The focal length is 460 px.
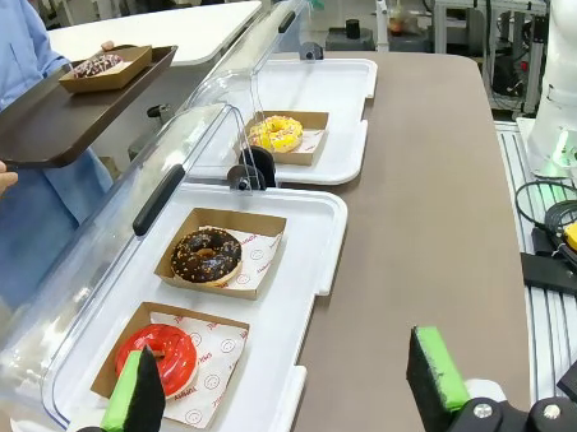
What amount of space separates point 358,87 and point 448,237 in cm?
44.6

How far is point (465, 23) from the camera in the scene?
2780 millimetres

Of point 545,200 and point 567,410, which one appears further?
point 545,200

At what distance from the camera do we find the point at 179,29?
1.43 metres

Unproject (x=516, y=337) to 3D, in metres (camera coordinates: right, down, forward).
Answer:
(0.266, 0.139, 0.481)

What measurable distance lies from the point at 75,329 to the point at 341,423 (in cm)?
27.3

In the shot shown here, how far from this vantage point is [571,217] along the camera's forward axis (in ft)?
2.59

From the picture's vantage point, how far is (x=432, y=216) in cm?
64.2

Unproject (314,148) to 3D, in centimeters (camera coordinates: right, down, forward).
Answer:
(4.4, -11.1, 75.8)

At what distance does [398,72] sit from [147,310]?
767mm

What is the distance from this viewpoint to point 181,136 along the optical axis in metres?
0.52

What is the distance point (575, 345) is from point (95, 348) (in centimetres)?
69.1

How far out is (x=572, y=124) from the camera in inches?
33.19

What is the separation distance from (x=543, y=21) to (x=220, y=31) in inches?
65.92

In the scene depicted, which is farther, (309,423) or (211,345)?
(211,345)

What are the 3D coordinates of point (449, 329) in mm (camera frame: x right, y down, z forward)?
(188, 130, 503)

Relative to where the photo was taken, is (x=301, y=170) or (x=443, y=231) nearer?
(x=443, y=231)

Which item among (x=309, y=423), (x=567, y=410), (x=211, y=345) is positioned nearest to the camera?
(x=567, y=410)

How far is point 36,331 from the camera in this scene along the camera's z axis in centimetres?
33.2

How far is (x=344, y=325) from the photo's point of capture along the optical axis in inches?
20.57

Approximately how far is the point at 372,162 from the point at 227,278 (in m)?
0.33

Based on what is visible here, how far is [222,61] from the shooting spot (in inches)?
27.54

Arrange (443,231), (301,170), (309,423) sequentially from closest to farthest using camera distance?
(309,423) → (443,231) → (301,170)
